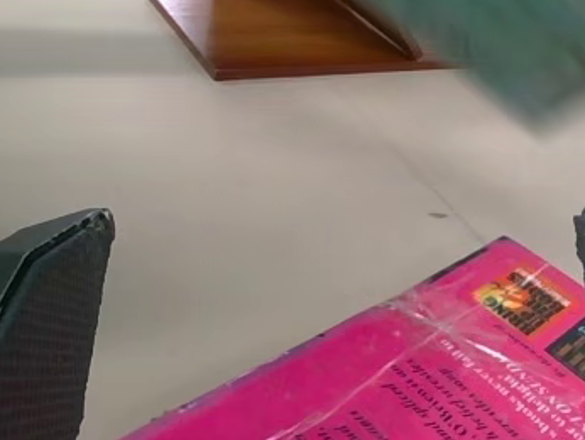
Depth reading at the surface at (7, 322)? In inches, please.
Answer:
2.6 inches
Which of the surface at (306, 427) and the surface at (555, 385) is the camera farther from?
Answer:
The surface at (555, 385)
Which one is farther, camera-wise: the surface at (279, 346) or the surface at (411, 386)?
Answer:
The surface at (279, 346)
Along the viewing direction, how far away is the surface at (234, 437)? In inches, please.
Answer:
8.7 inches
If you stretched a string from the surface at (279, 346) straight to the surface at (555, 385), how long would it be? In inches, please.
Answer:
4.4 inches
Let me know the depth of the surface at (404, 313). In inches, please.
Answer:
11.1 inches
What's the straight distance from the surface at (404, 313) over to the surface at (411, 386)? In inches, please.
Answer:
1.5 inches
